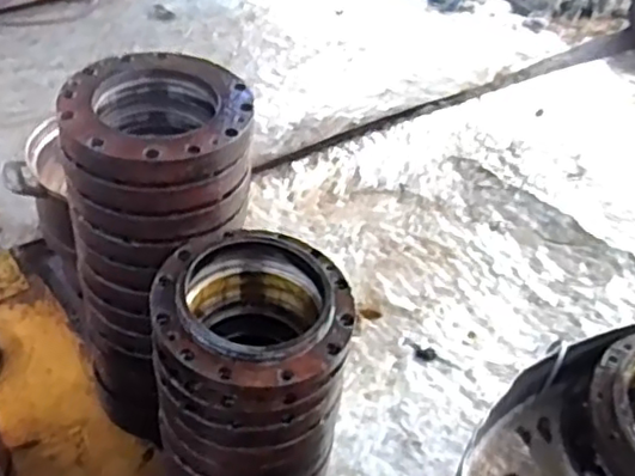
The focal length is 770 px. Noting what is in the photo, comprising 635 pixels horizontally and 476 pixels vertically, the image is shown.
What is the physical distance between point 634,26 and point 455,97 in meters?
0.602

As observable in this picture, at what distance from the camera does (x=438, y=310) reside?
1257 mm

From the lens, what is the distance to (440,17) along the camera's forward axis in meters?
2.030

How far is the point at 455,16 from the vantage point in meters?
2.033

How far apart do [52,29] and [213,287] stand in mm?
1250

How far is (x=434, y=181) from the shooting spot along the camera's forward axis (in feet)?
4.887

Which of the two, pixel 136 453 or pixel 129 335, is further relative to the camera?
pixel 136 453

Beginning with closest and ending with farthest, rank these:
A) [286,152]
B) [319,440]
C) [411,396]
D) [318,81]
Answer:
[319,440] < [411,396] < [286,152] < [318,81]

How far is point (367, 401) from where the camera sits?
43.79 inches

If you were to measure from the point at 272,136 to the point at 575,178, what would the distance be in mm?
611

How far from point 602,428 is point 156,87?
559mm

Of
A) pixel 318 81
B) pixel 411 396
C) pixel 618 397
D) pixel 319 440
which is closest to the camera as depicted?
pixel 618 397

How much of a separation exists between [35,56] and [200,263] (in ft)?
3.826

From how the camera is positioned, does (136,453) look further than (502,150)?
No

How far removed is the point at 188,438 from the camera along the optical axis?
2.554 ft

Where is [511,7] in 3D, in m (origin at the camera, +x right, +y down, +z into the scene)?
(0.522, -0.621, 2.092)

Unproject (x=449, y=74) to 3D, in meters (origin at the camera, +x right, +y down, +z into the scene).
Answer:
(0.308, -0.383, 1.815)

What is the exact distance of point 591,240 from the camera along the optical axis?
1.408m

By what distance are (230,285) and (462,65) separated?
123.0 centimetres

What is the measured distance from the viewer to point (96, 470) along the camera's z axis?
102.5 cm

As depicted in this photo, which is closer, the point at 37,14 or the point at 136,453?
the point at 136,453

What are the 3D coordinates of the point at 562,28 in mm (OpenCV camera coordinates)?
(636, -545, 2019)

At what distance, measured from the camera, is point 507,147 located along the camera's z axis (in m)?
1.572
